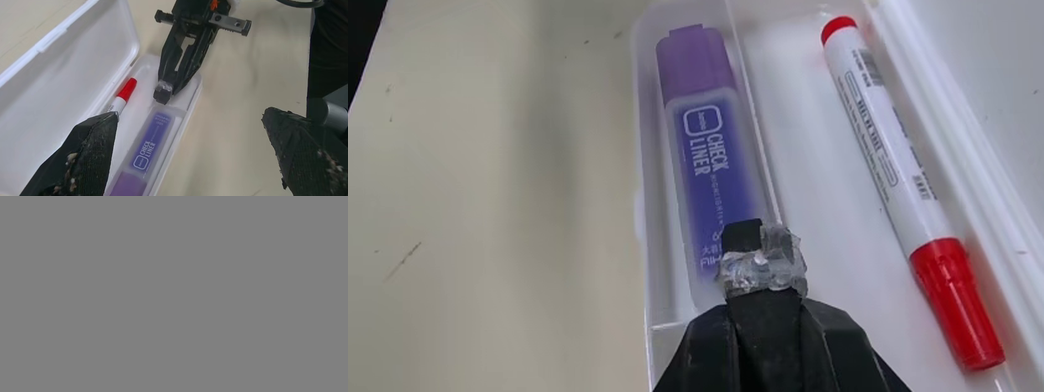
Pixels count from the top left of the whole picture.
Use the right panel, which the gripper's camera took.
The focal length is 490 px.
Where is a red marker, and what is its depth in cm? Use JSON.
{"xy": [903, 181], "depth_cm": 14.6}
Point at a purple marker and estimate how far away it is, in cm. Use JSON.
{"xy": [712, 144], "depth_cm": 14.7}
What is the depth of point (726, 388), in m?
0.07
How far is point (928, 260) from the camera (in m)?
0.14
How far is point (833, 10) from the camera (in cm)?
19.2
